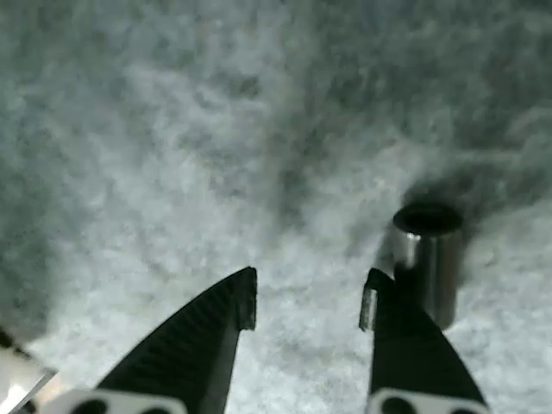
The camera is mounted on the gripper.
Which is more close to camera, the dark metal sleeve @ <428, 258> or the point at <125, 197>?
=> The closer one is the dark metal sleeve @ <428, 258>.
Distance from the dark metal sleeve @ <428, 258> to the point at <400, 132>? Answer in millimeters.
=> Somewhere around 34 mm.
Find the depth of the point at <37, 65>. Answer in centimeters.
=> About 11.7 cm from the camera.
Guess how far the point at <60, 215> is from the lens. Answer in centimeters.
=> 14.3 cm.
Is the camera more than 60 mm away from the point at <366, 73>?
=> Yes
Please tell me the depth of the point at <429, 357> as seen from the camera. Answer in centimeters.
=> It's about 8.9 cm away.
